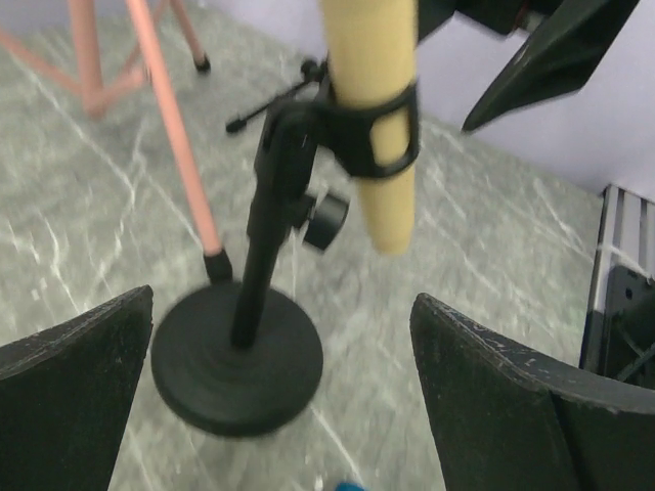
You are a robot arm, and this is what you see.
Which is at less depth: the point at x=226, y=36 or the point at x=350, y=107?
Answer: The point at x=350, y=107 is the nearer one.
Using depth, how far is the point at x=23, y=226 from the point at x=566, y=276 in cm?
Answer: 49.7 centimeters or so.
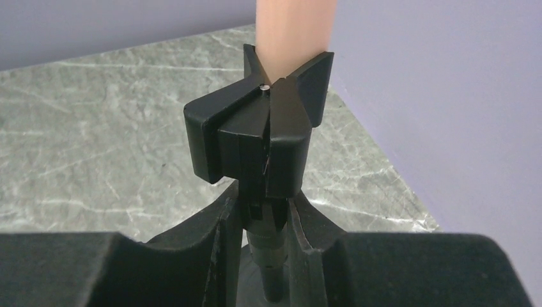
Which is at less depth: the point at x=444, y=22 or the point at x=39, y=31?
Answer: The point at x=444, y=22 is the nearer one.
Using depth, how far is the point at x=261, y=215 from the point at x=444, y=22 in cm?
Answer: 26.0 centimeters or so.
